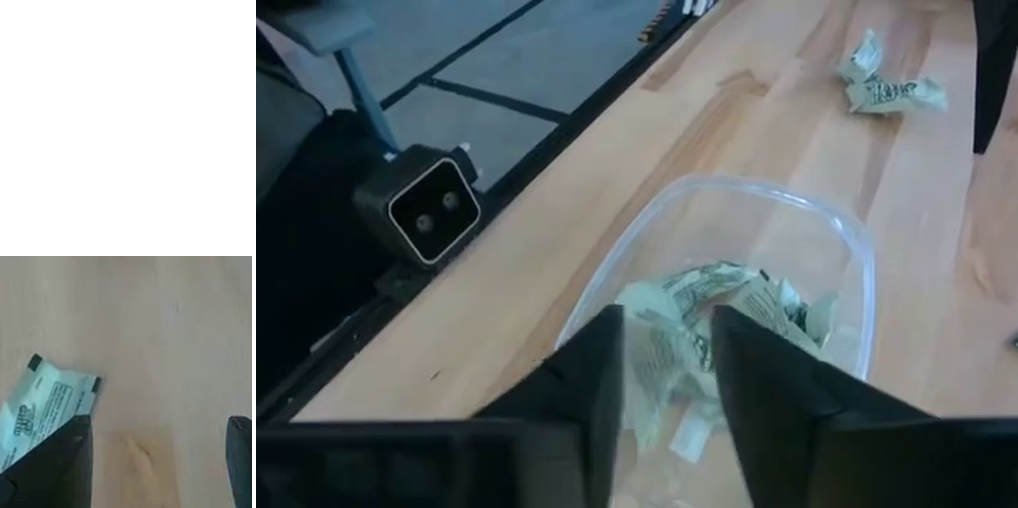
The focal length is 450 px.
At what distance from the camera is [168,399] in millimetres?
180

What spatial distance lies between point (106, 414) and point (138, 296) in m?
0.051

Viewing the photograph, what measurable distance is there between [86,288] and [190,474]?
88 millimetres

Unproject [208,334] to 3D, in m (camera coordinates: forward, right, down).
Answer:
(0.182, 0.033, -0.020)

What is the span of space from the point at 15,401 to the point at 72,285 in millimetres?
55

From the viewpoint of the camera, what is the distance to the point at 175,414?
0.586 ft

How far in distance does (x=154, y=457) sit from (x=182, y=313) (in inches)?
2.34

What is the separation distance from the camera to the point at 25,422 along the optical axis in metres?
0.181

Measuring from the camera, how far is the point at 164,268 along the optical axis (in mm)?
188

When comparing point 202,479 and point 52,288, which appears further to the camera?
point 52,288

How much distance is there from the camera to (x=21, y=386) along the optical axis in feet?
0.609

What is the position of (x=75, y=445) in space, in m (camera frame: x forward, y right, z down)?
(0.088, -0.010, 0.012)

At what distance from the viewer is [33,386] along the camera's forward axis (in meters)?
0.184

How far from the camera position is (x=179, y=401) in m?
0.179

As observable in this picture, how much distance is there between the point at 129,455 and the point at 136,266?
0.261 ft

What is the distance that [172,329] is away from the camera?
18.4cm

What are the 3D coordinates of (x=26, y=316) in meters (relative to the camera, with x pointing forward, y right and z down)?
(0.193, -0.043, -0.029)

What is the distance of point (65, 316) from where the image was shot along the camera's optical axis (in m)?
0.191

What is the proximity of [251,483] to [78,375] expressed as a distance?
104mm
